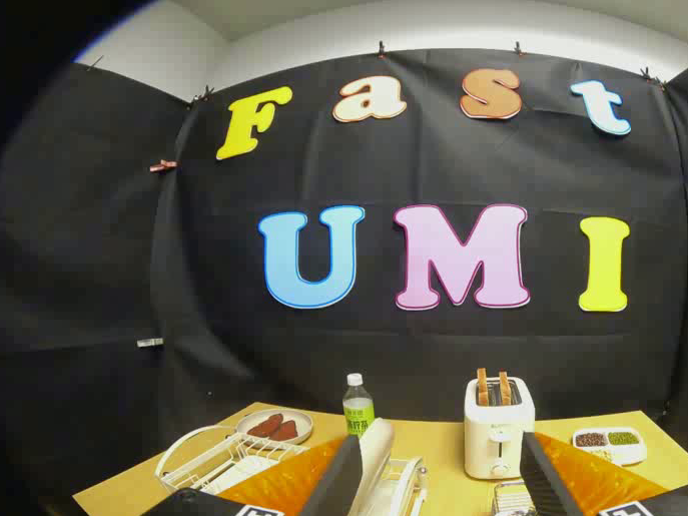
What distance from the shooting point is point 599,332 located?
0.647m

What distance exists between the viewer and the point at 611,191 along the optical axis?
26.32 inches

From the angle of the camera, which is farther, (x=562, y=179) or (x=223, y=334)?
(x=223, y=334)

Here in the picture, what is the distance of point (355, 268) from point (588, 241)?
622 millimetres

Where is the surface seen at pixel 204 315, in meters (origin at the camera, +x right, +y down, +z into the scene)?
(-0.468, 0.185, 0.995)

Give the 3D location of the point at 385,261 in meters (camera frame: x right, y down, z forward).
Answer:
(0.102, 0.009, 0.821)

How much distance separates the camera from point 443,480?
17.33 inches

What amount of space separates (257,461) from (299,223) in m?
0.672

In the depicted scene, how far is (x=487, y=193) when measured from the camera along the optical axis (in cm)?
76.4

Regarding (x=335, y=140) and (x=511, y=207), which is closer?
(x=511, y=207)

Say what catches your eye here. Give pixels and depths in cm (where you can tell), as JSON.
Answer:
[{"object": "white plate", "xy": [377, 455]}, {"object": "green-labelled bottle", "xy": [358, 407], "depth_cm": 55.3}, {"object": "white toaster", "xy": [500, 428], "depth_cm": 40.0}]

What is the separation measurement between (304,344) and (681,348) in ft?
3.869

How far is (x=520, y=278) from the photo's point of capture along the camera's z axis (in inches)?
28.39

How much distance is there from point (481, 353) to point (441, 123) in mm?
719

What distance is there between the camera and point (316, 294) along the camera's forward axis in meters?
0.867

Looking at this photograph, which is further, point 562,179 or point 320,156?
point 320,156

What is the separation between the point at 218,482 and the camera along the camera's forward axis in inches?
18.03

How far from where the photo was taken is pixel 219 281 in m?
0.972
